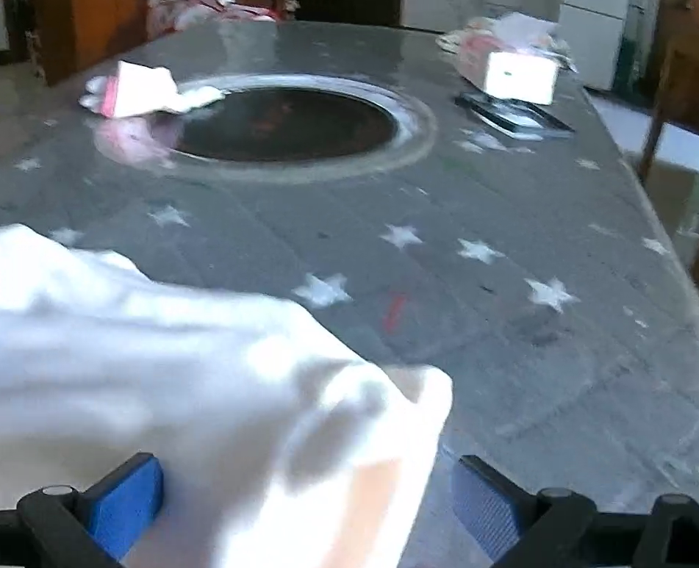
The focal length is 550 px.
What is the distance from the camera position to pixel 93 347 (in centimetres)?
19.6

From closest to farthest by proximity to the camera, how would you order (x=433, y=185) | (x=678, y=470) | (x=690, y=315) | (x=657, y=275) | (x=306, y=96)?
(x=678, y=470)
(x=690, y=315)
(x=657, y=275)
(x=433, y=185)
(x=306, y=96)

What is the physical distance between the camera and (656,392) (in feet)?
0.762

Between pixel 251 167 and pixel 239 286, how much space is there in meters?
0.156

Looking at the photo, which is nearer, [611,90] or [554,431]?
[554,431]

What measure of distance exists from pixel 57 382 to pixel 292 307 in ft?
0.315

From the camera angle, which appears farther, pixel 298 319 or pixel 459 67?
pixel 459 67

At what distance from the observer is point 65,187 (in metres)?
0.362

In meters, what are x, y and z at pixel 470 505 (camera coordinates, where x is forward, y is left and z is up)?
(0.113, -0.028, -0.049)

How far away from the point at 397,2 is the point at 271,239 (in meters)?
4.394

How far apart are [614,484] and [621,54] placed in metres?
4.235

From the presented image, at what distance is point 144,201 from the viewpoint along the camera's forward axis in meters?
0.346

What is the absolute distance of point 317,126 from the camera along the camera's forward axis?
0.489 m

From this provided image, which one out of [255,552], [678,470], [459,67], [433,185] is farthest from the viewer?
[459,67]

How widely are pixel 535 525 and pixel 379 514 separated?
85mm

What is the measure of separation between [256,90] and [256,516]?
0.522 metres

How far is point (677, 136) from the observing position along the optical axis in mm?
3051

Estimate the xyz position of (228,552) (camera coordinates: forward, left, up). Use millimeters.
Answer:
(127, 31, -70)

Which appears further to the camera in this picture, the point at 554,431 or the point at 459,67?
the point at 459,67

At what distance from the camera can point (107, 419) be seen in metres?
0.167

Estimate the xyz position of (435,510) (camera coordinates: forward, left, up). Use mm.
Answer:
(178, -31, -78)

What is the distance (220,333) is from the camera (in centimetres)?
20.2

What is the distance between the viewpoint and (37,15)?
2756 millimetres
